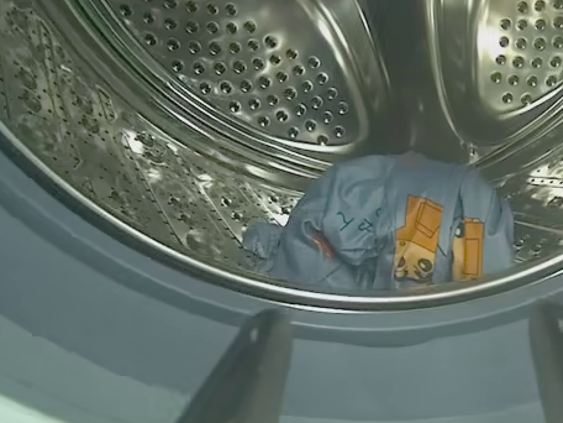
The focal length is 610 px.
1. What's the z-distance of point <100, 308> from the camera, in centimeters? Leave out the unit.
19.3
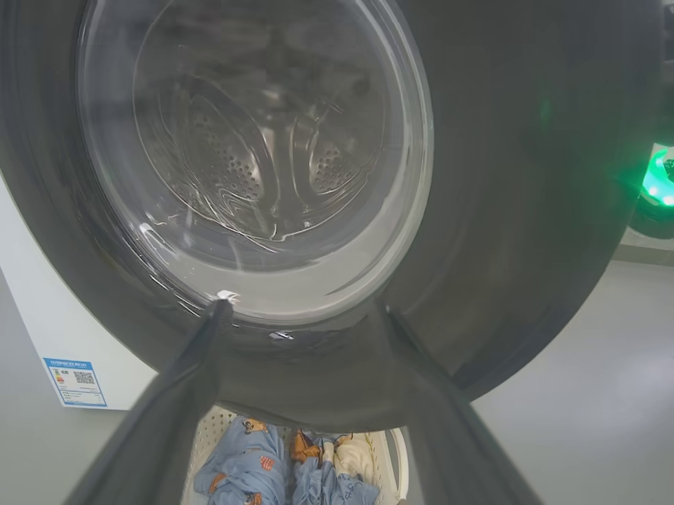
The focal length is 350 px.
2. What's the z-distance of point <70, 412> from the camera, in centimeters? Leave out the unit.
48.9
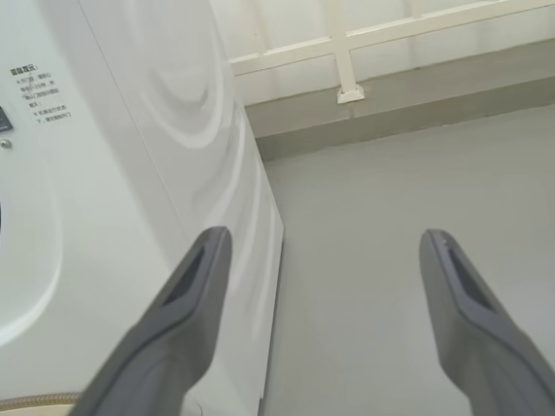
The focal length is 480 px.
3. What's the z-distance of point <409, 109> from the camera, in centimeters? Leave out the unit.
104.1
